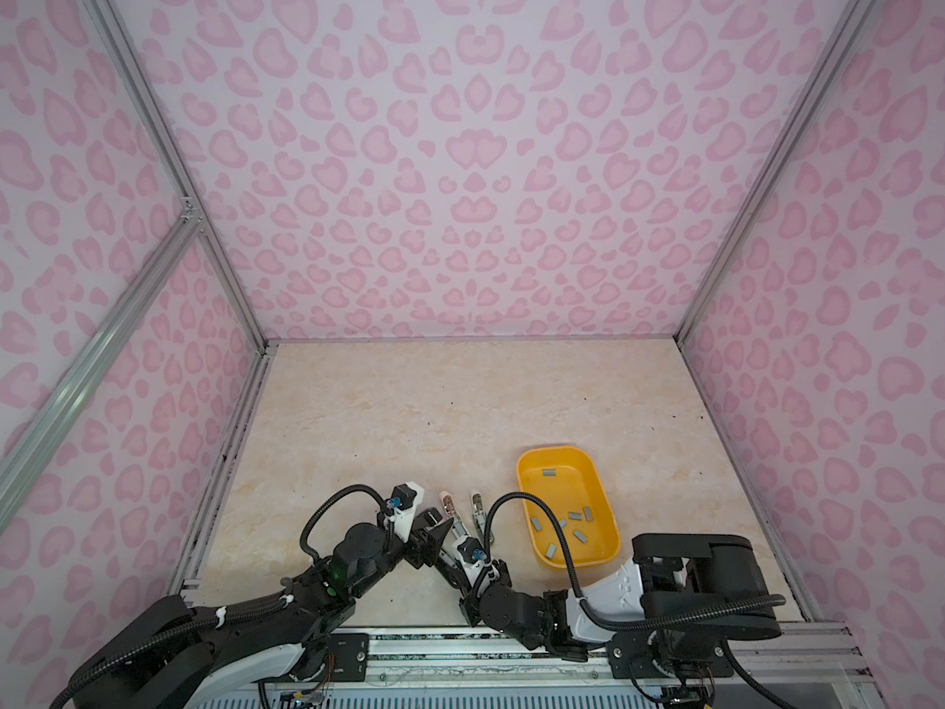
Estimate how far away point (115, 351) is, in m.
0.701
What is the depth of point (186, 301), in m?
0.953
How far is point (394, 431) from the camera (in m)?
1.048
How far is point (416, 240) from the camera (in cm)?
103.9
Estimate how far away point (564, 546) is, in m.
0.638
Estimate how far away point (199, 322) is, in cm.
100.1
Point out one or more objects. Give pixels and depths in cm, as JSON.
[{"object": "yellow plastic tray", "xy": [567, 479], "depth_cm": 96.2}]
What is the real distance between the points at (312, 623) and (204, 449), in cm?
59.4
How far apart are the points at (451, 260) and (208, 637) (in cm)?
87.2
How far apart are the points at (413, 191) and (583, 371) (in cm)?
62.5
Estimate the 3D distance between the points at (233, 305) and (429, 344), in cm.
51.7
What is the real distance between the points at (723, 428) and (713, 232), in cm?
47.2
